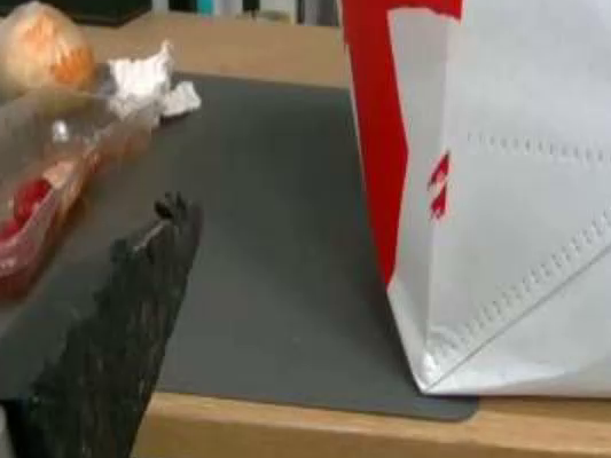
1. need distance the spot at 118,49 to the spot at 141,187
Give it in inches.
Roughly 12.7 inches in a straight line.
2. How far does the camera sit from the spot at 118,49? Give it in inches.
27.7 inches.
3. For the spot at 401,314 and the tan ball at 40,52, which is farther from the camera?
That would be the tan ball at 40,52.
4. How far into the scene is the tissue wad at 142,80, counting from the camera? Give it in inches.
I'd say 20.0 inches.
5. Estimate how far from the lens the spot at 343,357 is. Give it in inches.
That's 11.2 inches.
